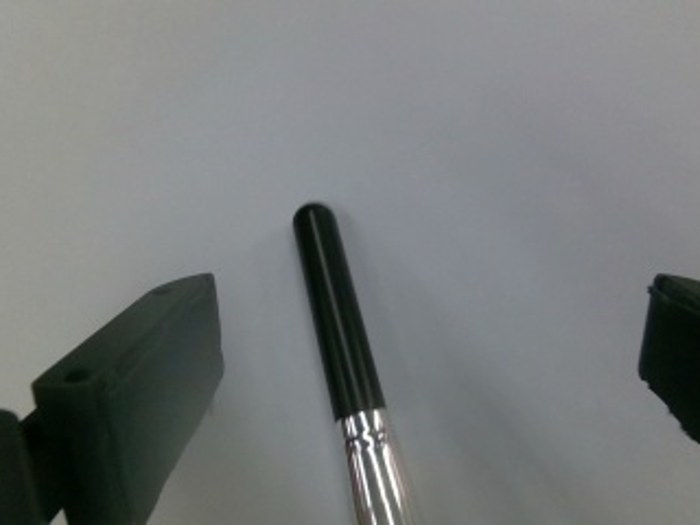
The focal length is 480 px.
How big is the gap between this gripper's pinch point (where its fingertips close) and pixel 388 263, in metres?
0.069

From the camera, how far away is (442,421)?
15.6 cm

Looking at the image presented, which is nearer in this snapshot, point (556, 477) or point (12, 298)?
point (556, 477)

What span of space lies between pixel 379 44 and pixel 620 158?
12.2 cm

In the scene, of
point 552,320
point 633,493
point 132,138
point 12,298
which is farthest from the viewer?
point 132,138

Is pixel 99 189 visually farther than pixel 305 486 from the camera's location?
Yes

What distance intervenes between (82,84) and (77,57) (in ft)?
0.058

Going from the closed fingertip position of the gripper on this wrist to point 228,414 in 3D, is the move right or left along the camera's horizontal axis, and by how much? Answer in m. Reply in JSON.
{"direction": "left", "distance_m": 0.058}

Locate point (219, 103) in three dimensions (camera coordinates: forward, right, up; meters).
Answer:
(0.219, -0.058, 0.071)

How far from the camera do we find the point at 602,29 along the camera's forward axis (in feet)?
0.725

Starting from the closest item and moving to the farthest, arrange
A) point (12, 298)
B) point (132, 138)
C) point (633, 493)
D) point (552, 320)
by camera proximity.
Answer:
point (633, 493), point (552, 320), point (12, 298), point (132, 138)

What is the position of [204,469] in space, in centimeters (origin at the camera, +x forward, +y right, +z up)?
(15.6, -4.6, -6.6)

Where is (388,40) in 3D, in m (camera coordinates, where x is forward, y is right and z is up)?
(0.228, 0.019, 0.107)

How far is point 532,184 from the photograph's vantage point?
0.620 ft

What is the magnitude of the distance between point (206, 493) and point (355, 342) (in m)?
0.066

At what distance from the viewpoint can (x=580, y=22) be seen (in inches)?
8.81

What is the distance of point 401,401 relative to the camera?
0.159 meters

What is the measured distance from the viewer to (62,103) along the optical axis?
0.225 meters

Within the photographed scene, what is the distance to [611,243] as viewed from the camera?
0.176 m

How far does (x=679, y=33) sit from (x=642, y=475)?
0.204 meters

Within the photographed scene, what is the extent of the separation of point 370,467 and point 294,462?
0.030 m

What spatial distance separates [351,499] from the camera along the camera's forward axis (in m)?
0.148

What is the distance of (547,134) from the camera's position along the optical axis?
19.8cm

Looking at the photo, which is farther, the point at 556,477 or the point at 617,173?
the point at 617,173

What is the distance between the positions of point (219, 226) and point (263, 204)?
0.019 metres

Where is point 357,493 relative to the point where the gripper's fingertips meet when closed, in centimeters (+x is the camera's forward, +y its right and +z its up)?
(2.6, -1.6, -6.1)

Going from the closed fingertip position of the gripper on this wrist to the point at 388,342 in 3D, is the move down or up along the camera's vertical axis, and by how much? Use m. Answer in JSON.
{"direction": "down", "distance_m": 0.022}
